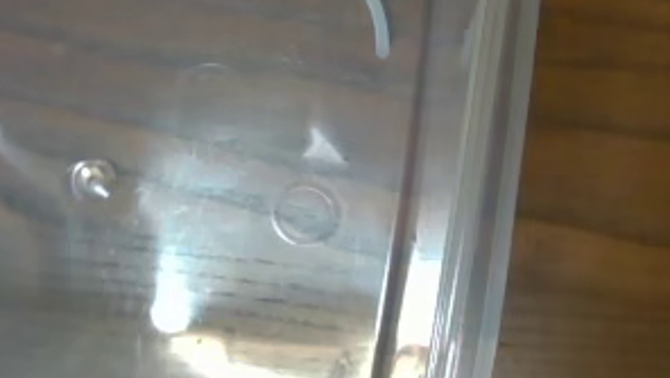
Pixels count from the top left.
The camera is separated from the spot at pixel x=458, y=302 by 21.0 cm.
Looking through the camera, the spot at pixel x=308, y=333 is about 21.9 cm away.
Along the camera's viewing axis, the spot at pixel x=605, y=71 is 18.6 cm out.
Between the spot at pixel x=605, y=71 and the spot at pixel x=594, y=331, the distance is 7.5 cm.
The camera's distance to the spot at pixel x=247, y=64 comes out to 19.7 cm.
